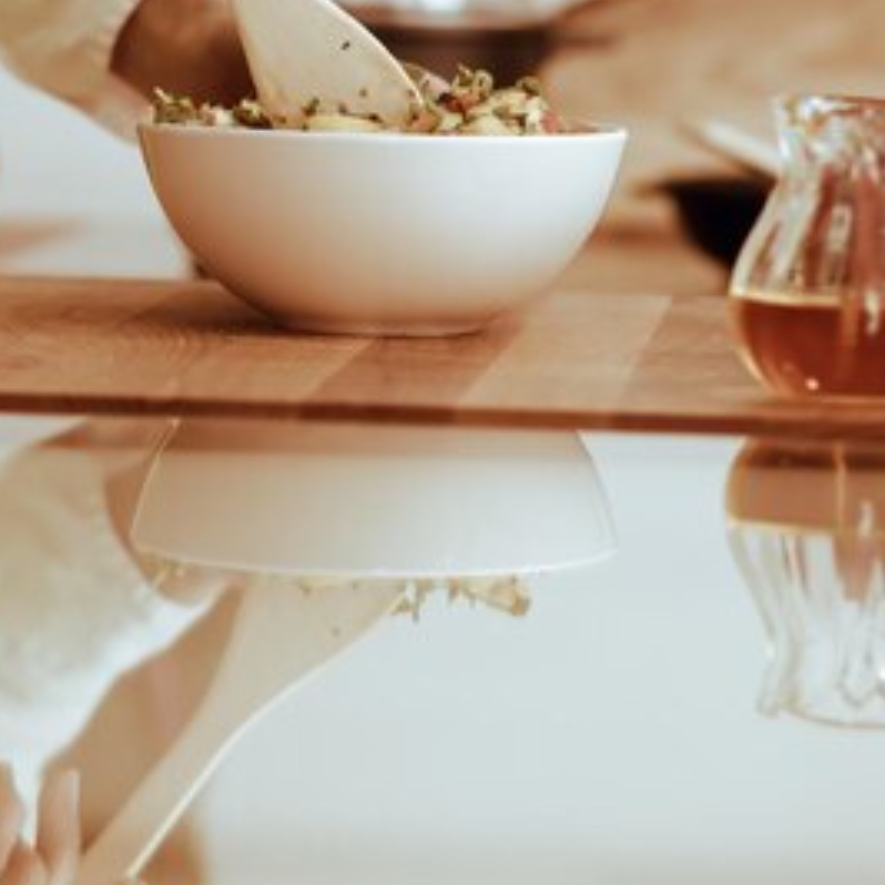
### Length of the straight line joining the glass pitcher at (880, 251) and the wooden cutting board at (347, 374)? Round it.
Somewhere around 0.2 meters.

